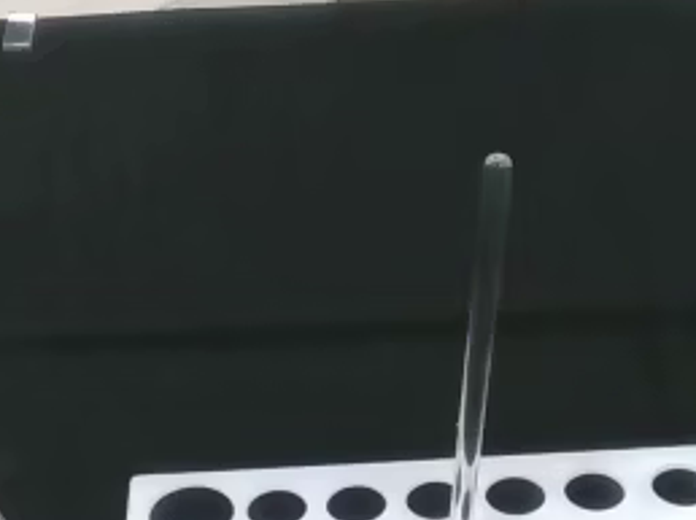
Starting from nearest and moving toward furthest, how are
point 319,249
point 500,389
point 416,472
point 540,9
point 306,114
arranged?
1. point 416,472
2. point 500,389
3. point 319,249
4. point 306,114
5. point 540,9

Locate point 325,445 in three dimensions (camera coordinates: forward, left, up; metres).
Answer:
(0.740, 0.010, -0.084)

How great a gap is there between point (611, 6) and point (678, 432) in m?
0.41

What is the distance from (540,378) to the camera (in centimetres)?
77.3

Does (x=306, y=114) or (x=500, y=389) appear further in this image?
(x=306, y=114)

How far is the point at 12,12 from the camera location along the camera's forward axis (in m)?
2.78

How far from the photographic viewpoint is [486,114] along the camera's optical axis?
3.179 ft

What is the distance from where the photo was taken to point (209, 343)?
0.80 metres

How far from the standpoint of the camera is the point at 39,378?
0.79 metres

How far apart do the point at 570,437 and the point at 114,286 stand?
253 mm

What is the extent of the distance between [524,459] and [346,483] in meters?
0.07

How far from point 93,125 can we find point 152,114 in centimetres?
3.5

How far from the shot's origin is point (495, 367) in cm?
78.0

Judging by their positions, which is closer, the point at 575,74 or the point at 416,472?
the point at 416,472

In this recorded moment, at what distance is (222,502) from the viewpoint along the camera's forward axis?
597mm

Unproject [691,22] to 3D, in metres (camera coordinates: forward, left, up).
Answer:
(1.049, -0.216, 0.149)

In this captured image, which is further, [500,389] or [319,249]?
[319,249]

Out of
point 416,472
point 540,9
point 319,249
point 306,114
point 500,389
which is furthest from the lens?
point 540,9

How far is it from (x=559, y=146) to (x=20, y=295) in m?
0.31

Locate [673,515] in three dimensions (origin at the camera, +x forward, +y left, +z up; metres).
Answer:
(0.571, -0.114, -0.090)

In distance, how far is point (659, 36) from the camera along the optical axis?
1.04 metres

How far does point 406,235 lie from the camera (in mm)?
871

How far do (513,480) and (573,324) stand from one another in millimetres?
224
